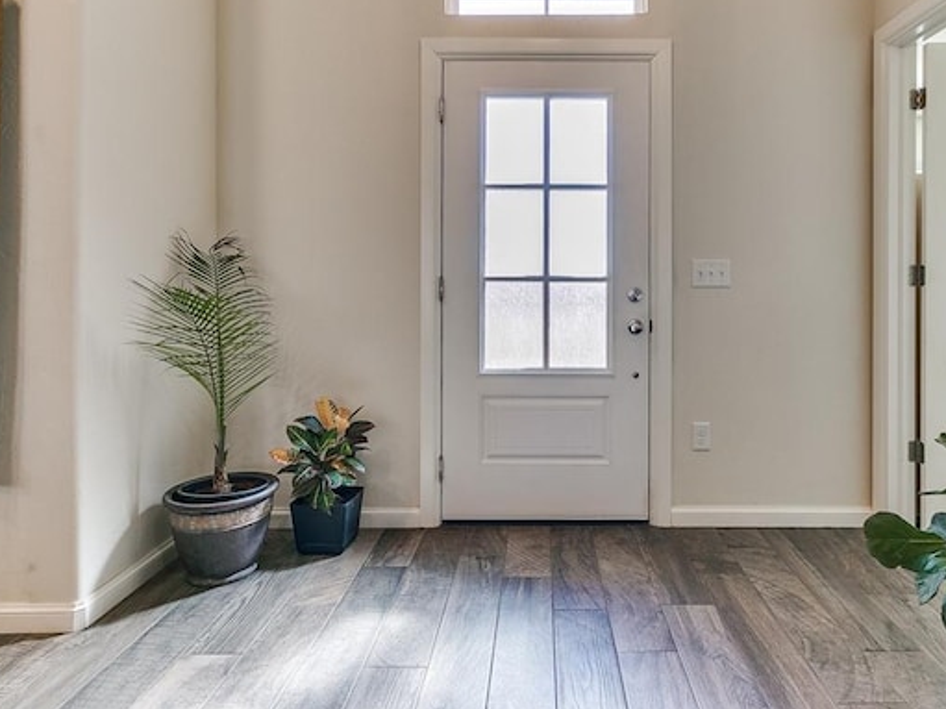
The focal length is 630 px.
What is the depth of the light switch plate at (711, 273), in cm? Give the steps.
Opposite edges: (691, 273), (731, 273)
Actual span ≈ 17.3 cm
Apparent span = 731 − 691 = 40 px
Depth = focal length × actual span ÷ apparent span = 630 × 17.3 ÷ 40 = 272.5 cm
